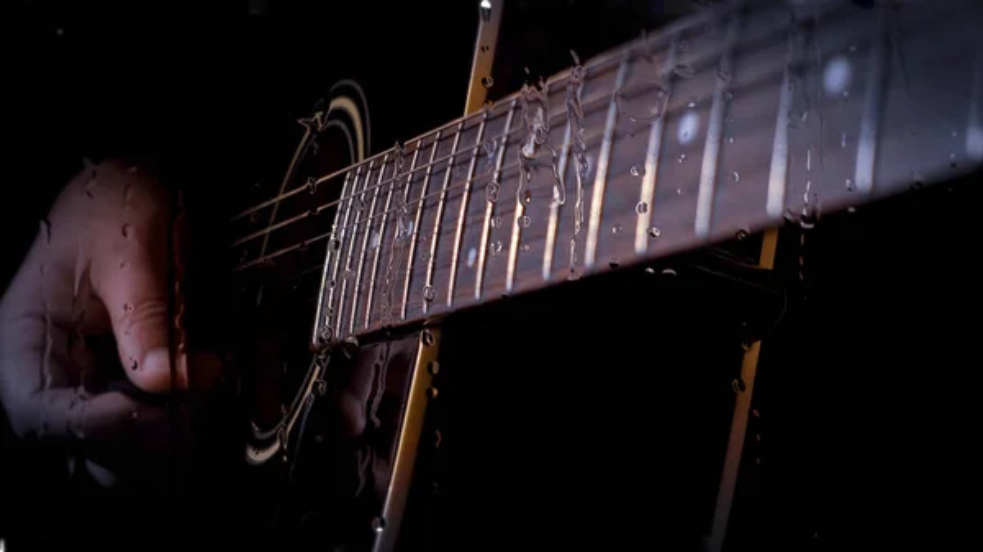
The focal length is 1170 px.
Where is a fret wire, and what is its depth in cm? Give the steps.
Pixel: (715, 136)
Opposite edges: (700, 236), (733, 17)
Apparent size = sqrt((733 - 700)**2 + (236 - 17)**2) = 221 px
Real size ~ 4.9 cm
Depth = focal length * real size / apparent size = 1170 * 4.9 / 221 = 25.9 cm
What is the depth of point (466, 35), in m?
0.343
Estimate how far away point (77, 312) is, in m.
0.353
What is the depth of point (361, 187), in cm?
35.9
